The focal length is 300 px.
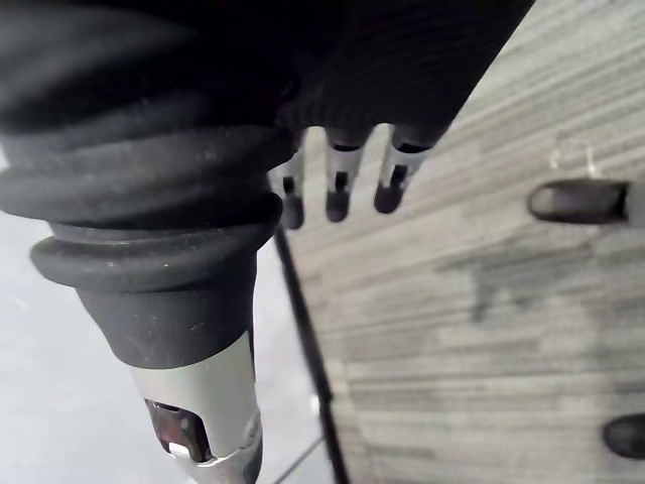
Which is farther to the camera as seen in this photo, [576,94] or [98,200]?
[576,94]

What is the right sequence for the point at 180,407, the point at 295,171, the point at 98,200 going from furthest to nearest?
1. the point at 295,171
2. the point at 180,407
3. the point at 98,200

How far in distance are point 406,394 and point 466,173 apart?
453 mm

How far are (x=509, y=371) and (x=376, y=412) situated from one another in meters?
0.293

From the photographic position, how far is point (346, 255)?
692 mm

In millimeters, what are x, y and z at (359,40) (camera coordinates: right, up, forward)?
(8, 38, 54)

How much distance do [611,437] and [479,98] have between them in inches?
22.77

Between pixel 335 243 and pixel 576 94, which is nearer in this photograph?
pixel 576 94

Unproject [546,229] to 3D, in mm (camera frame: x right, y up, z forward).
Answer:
(369, 38, 485)

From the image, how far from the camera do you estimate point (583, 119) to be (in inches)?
17.76

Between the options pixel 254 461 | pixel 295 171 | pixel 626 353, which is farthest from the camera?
pixel 626 353

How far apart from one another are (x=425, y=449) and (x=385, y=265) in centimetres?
38.3

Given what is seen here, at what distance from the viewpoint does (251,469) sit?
91 millimetres

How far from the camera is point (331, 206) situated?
0.627 feet

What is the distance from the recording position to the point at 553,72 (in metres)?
0.466

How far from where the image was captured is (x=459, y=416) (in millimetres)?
584

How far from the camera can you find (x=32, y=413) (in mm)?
331

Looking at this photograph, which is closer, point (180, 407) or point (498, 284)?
point (180, 407)

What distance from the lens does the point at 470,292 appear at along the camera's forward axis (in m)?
0.554

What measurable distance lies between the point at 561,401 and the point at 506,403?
0.082 meters

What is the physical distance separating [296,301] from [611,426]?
1.962 ft

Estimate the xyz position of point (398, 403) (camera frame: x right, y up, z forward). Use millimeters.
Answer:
(179, -321, 652)

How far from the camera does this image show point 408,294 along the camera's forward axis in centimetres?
61.9
